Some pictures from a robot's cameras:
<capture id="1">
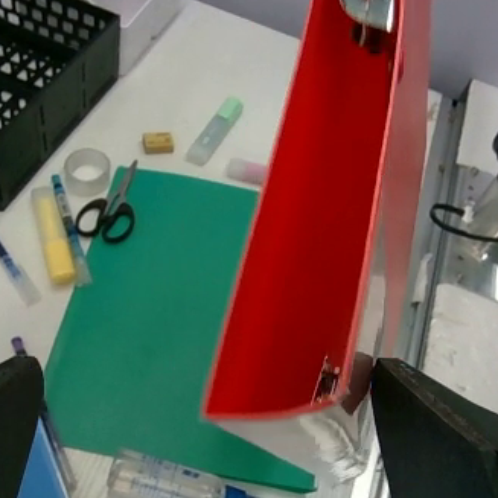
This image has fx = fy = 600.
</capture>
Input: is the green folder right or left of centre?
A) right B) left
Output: B) left
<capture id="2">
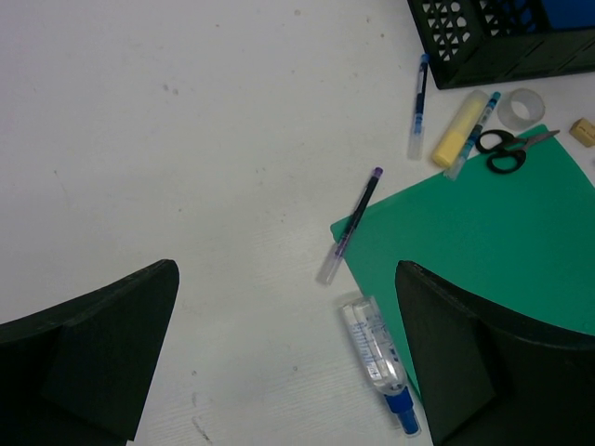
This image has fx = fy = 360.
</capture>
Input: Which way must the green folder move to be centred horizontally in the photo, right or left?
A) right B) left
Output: B) left
